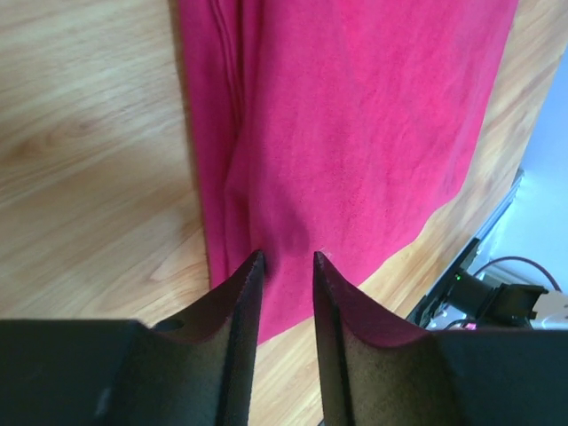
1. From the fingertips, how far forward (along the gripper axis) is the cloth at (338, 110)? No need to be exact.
Around 4 centimeters
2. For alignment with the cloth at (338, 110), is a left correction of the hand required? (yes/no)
No
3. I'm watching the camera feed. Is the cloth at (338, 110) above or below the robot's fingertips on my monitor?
Above
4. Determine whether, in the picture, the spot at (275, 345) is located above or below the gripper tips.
Below
